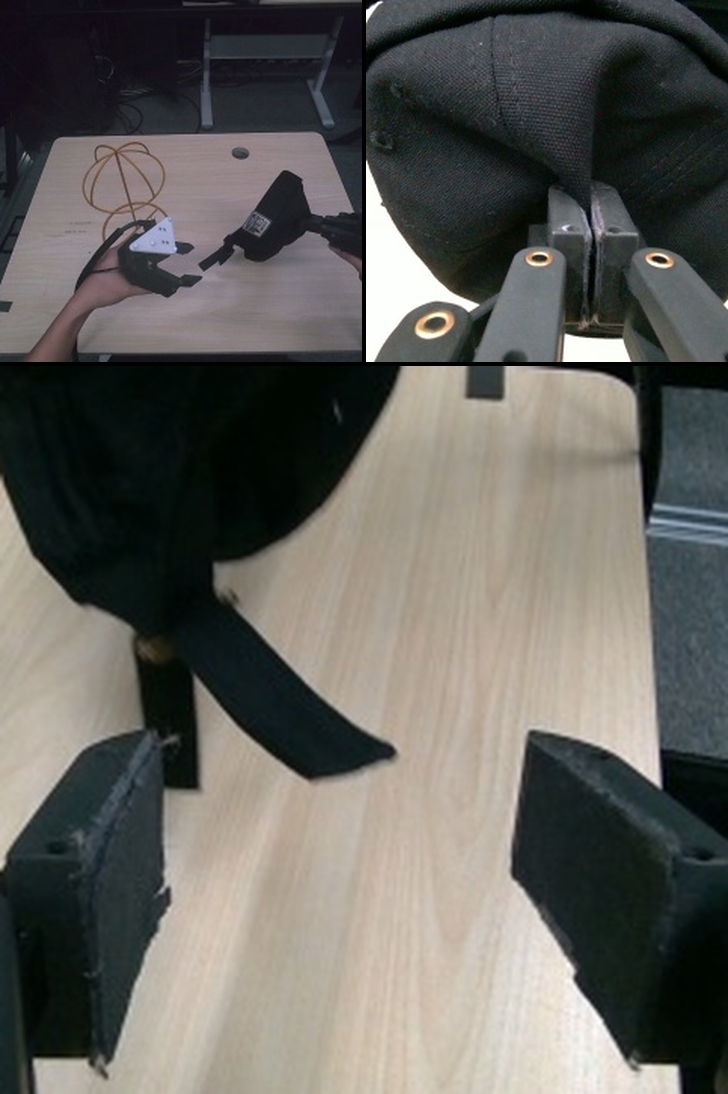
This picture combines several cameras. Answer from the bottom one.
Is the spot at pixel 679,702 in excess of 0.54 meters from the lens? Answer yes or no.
Yes.
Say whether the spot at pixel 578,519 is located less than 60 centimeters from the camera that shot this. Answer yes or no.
Yes.
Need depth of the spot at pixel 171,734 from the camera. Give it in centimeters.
22.5
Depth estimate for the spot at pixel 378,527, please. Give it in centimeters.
35.5
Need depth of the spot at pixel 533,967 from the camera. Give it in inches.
9.4
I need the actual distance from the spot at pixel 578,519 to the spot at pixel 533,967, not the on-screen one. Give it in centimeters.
22.8
